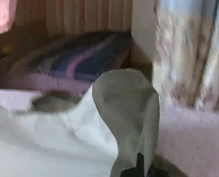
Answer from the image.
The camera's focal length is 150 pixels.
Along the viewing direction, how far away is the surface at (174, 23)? Approx. 32.8 centimetres.
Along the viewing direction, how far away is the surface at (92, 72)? Approx. 128.4 centimetres.
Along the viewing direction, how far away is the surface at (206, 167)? Approx. 20.5 centimetres.
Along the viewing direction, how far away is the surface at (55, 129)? Approx. 27.9 centimetres.
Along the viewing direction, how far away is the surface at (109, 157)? Approx. 23.0 centimetres.
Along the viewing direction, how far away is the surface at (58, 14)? Approx. 320.1 centimetres.
